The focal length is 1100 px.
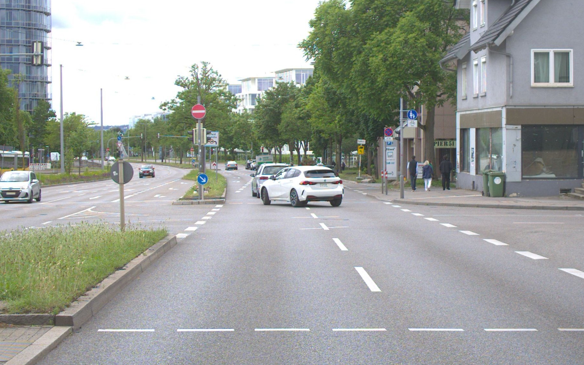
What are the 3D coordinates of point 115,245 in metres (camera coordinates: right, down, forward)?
(-2.65, 0.94, 16.58)

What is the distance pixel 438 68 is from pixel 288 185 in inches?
809

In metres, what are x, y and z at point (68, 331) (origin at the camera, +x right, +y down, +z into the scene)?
(-1.97, 1.30, 9.68)

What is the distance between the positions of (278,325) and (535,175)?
35.0m

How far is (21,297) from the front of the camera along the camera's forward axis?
34.8 feet

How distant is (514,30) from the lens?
4285 cm

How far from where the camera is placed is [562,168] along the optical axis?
4407cm

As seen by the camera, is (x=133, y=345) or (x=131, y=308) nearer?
(x=133, y=345)

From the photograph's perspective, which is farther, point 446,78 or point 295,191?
point 446,78

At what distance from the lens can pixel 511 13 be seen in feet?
154

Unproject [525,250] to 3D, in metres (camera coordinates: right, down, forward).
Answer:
(4.17, 1.20, 19.65)

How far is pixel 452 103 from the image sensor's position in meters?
60.7

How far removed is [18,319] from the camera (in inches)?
387

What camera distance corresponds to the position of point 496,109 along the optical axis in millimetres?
47465

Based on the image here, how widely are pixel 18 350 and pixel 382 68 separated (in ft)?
168

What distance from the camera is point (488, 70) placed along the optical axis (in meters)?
49.3

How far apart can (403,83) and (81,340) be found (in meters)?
50.8

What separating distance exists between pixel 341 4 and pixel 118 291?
166 ft

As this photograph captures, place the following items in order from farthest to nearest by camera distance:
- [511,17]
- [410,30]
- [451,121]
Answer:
[451,121] > [410,30] > [511,17]

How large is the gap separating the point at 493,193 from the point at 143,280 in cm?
3221

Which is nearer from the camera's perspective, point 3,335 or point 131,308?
point 3,335

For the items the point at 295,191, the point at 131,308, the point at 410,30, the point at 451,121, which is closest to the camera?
the point at 131,308

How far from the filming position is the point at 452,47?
195 feet
